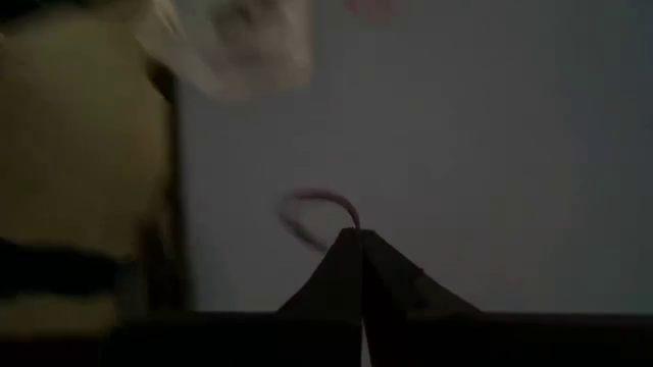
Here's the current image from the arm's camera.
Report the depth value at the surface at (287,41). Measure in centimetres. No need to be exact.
33cm
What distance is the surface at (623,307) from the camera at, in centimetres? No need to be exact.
21cm
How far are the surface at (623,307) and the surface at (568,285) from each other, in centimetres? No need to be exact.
3cm
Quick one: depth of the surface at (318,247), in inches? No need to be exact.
10in
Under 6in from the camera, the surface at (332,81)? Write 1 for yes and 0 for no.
0
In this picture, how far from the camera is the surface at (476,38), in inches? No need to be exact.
11in
